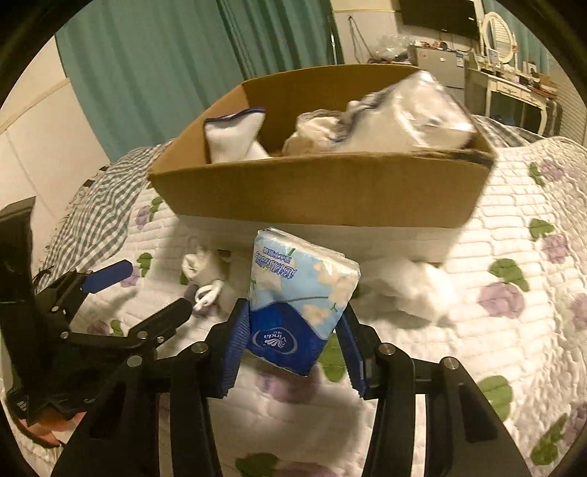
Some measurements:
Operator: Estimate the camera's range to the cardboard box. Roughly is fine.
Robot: approximately 107 millimetres
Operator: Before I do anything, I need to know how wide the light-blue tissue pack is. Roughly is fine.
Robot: approximately 46 millimetres
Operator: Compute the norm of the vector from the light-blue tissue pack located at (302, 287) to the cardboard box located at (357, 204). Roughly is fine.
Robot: approximately 48 millimetres
